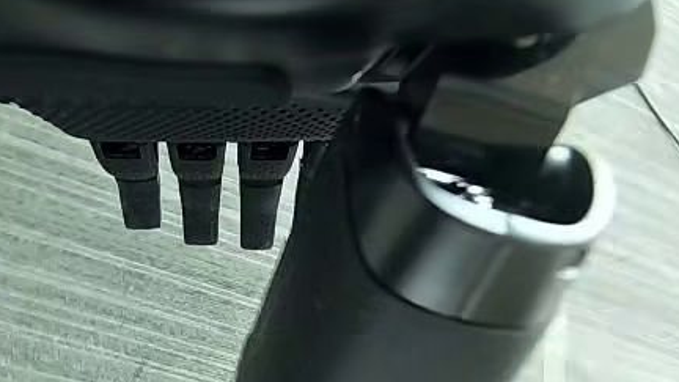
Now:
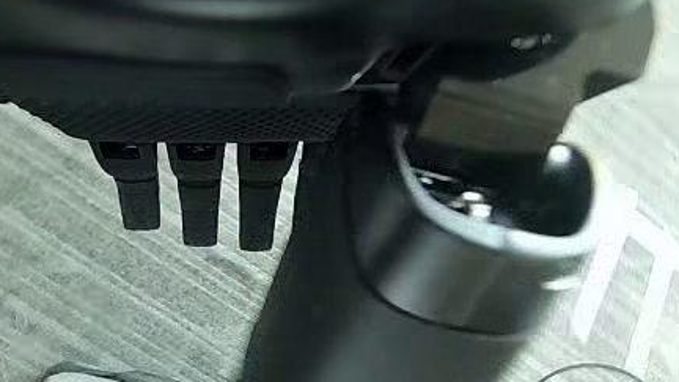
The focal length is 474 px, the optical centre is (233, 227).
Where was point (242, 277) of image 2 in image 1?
out of view
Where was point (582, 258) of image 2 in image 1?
on the gripper
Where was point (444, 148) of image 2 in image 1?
on the gripper
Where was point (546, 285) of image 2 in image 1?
on the gripper
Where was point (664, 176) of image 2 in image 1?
hidden
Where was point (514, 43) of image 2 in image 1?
on the gripper
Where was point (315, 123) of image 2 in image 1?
on the gripper
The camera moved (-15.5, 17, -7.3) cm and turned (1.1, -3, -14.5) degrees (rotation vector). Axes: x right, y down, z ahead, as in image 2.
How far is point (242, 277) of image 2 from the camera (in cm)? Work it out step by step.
Match in image 1: out of view, so can't triangulate
Estimated depth ≈ 61.4 cm
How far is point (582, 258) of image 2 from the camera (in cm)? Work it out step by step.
Match in image 1: it moves with the camera, so can't triangulate
Estimated depth ≈ 5.5 cm
